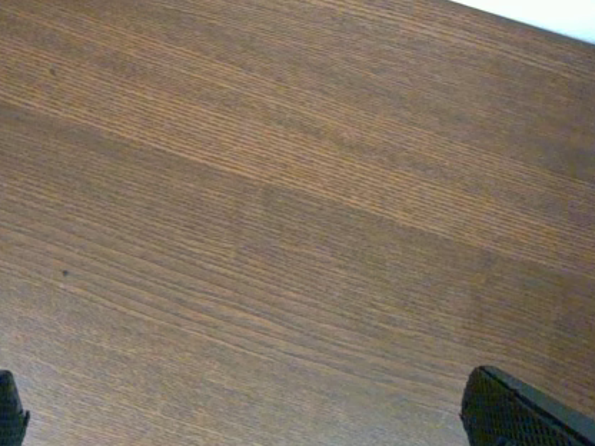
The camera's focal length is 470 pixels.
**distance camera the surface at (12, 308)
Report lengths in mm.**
272 millimetres.

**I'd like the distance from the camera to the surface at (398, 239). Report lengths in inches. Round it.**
12 inches.

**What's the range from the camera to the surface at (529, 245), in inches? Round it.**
12 inches.

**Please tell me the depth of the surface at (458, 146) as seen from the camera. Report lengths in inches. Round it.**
12 inches.

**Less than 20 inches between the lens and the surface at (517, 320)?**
Yes.

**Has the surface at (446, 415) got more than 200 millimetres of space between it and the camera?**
Yes.

